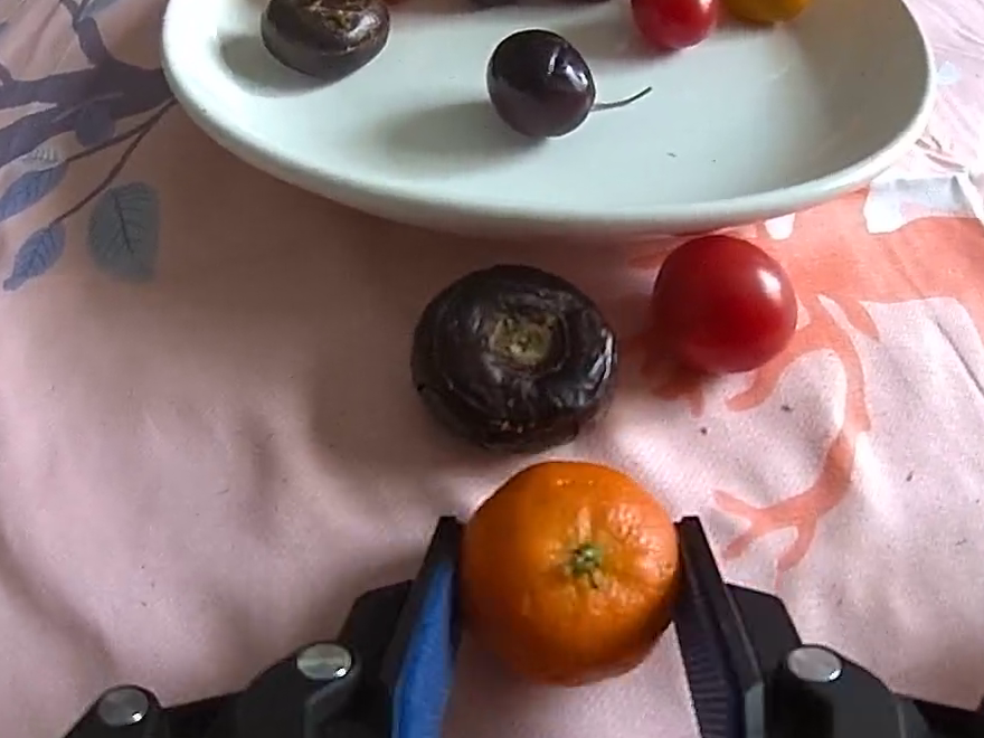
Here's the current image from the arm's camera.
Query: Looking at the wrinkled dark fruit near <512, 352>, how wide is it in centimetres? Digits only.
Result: 4.0
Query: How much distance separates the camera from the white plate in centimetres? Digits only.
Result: 19.6
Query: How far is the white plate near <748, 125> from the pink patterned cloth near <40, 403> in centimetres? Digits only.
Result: 21.2
